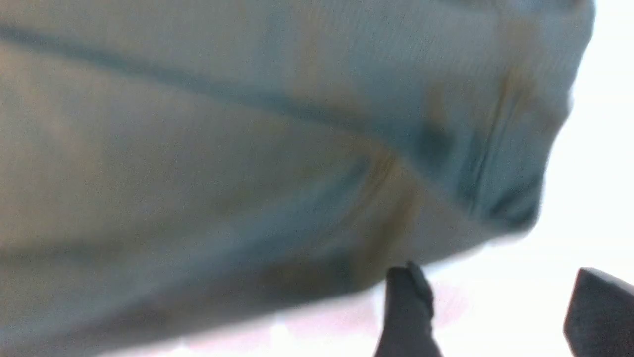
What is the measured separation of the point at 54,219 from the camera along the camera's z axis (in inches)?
6.68

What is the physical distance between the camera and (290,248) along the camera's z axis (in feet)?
0.600

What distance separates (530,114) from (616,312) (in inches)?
3.36

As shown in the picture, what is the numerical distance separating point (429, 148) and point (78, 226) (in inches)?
5.43

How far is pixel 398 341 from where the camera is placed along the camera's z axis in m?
0.085

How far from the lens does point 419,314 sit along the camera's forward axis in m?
0.095

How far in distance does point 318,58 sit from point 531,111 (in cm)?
8.1

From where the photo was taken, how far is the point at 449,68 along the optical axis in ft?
0.544

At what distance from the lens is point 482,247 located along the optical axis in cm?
18.5

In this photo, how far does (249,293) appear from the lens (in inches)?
7.50

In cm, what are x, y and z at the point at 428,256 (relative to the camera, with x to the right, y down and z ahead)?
(4.6, 3.0, 18.6)

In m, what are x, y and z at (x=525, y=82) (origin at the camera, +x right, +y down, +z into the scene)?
(0.077, -0.037, 0.165)

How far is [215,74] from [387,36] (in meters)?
0.063

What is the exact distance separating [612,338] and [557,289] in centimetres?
9.7

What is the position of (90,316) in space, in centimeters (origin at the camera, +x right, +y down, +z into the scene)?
(-9.4, 5.5, 18.7)

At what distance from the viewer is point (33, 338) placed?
0.614ft

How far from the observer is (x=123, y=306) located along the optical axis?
187 millimetres

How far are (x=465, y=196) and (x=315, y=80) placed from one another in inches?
2.94
